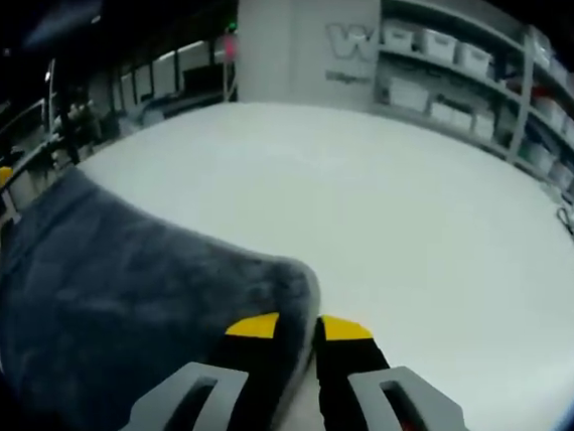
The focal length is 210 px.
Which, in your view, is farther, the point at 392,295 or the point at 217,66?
the point at 217,66

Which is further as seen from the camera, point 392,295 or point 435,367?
point 392,295

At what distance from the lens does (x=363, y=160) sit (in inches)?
12.57

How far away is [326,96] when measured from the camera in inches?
85.63

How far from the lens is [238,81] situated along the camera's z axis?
2.258 meters

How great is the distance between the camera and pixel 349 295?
132 mm

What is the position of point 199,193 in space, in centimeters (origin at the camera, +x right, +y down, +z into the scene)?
(-10.2, -2.6, 23.6)

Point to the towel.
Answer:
(128, 290)

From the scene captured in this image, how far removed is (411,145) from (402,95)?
1660 millimetres

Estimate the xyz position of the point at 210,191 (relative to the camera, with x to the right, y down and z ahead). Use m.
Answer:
(-0.089, -0.028, 0.239)

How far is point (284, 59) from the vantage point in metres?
1.942

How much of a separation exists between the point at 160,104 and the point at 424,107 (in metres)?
2.635

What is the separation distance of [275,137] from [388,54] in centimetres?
224.5

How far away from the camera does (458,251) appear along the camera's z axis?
6.23 inches

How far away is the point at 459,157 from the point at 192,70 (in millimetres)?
3803

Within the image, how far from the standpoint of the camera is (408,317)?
0.374 feet

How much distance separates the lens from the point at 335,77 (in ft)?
6.589

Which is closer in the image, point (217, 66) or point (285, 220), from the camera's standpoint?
point (285, 220)
